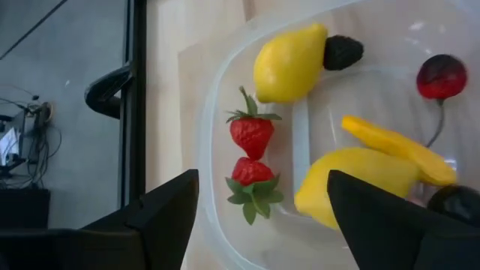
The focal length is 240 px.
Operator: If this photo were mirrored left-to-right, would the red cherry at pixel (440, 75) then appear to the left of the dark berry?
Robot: yes
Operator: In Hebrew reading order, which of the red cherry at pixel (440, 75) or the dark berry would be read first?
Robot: the red cherry
